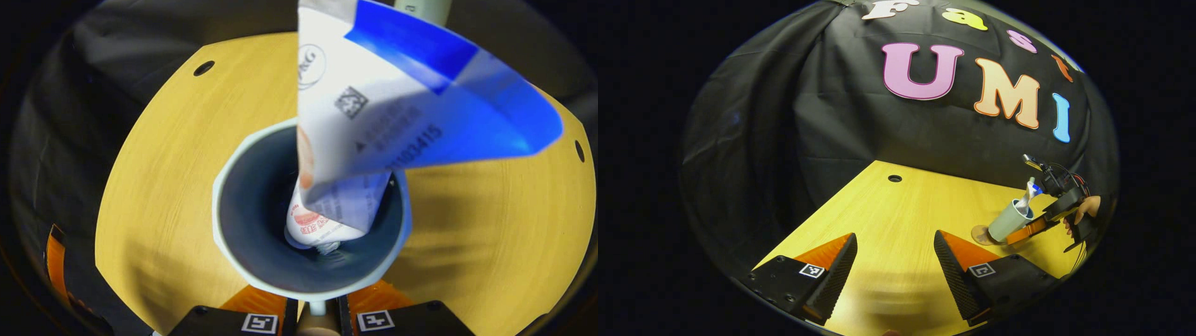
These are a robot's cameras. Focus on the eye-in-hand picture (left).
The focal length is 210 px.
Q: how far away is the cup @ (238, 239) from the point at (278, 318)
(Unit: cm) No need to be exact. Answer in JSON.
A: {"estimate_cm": 4}
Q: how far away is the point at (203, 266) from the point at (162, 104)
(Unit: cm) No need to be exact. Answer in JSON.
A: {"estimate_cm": 39}
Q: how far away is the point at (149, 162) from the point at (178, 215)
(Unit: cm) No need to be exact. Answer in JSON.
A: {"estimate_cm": 15}
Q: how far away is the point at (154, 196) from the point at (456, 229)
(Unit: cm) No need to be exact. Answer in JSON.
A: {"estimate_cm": 42}
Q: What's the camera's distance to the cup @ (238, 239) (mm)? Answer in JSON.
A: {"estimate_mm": 76}
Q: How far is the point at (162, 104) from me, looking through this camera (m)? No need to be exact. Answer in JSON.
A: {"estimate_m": 0.37}
